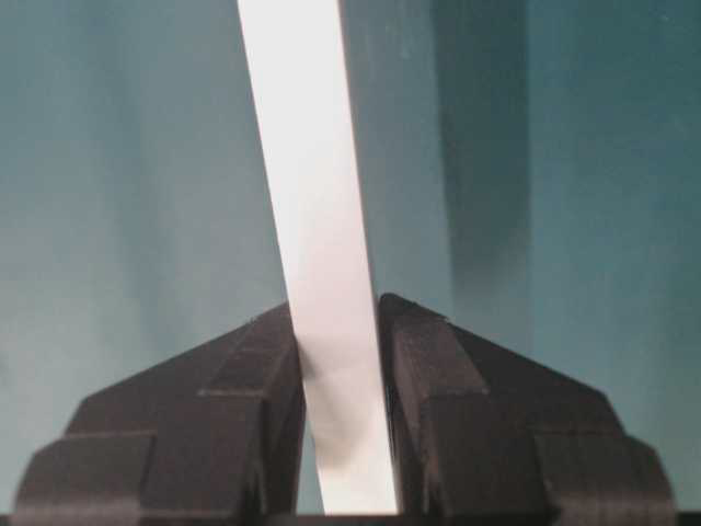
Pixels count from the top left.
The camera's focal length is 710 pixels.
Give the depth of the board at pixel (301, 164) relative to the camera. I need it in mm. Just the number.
108

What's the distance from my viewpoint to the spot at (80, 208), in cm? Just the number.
29.0

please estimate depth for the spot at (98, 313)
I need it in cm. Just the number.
31.0

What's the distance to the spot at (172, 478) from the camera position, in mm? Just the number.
78

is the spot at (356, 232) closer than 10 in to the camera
Yes

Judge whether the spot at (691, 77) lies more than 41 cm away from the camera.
No

